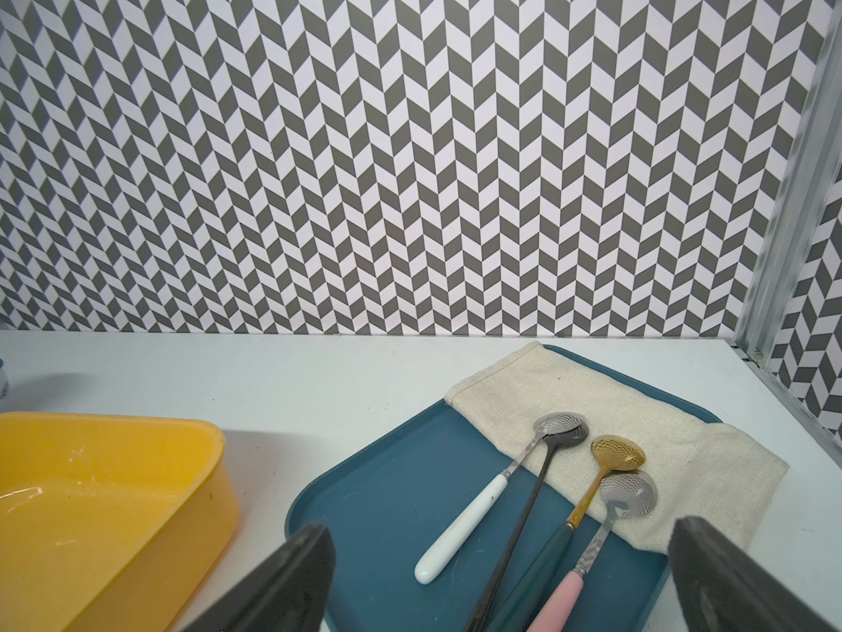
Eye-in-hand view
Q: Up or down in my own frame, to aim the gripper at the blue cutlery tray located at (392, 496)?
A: down
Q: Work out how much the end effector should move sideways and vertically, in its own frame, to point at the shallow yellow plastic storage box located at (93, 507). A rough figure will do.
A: 30cm to the left; 15cm down
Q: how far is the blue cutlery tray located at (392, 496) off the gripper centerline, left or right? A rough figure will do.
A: 6cm to the left
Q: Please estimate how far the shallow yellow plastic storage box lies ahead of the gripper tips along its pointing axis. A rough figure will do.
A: 12cm
